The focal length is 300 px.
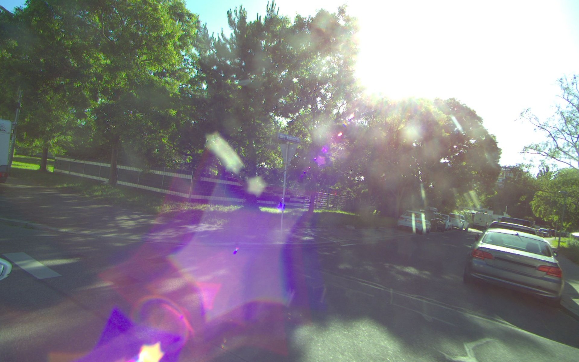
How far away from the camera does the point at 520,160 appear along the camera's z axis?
100ft

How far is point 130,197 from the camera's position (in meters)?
12.9

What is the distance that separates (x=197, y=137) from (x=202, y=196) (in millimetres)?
5640

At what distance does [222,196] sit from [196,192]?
196 centimetres

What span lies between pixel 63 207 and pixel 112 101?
7345mm

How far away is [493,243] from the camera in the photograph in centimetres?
657

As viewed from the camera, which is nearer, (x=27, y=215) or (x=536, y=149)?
(x=27, y=215)

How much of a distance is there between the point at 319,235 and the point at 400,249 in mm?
3159

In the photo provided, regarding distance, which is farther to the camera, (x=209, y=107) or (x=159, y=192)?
(x=159, y=192)

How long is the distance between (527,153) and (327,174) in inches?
919

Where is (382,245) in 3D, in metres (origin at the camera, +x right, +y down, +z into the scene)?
(3.71, 2.19, 12.05)

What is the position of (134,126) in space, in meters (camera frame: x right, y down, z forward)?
(-6.66, -2.59, 12.71)

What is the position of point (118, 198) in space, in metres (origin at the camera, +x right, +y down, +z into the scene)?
(-6.97, 0.37, 12.03)

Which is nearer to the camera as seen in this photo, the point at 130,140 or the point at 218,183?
the point at 130,140

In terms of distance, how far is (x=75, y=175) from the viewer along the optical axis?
931 inches

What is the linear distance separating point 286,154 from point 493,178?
3256 cm

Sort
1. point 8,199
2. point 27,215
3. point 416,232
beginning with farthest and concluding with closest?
point 416,232 → point 8,199 → point 27,215

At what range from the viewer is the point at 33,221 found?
6772 mm

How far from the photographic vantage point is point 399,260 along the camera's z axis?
8.92 meters

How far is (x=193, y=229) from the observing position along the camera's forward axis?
876 cm

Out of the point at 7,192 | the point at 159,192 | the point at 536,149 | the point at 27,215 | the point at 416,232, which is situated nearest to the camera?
the point at 27,215

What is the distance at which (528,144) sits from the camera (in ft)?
95.6

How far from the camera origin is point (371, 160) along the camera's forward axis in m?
15.3
